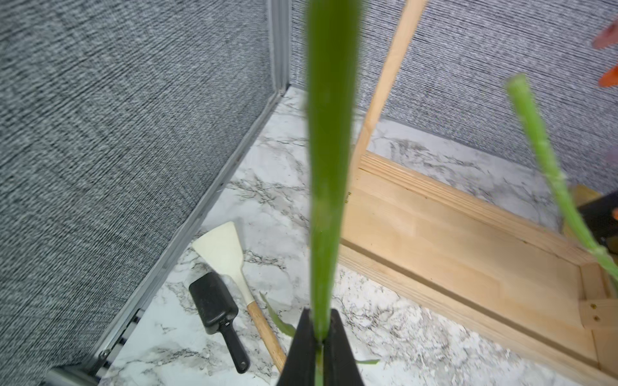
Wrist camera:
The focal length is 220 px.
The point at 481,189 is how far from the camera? The point at 481,189 sits about 53.0 centimeters away.
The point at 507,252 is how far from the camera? The point at 507,252 sits about 45.2 centimeters away.
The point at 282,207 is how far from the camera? The point at 282,207 sits about 44.6 centimeters away.
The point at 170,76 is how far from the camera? The point at 170,76 sits about 34.1 centimeters away.
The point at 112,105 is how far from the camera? The point at 112,105 sits about 28.4 centimeters away.
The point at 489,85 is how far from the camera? The point at 489,85 sits about 51.6 centimeters away.
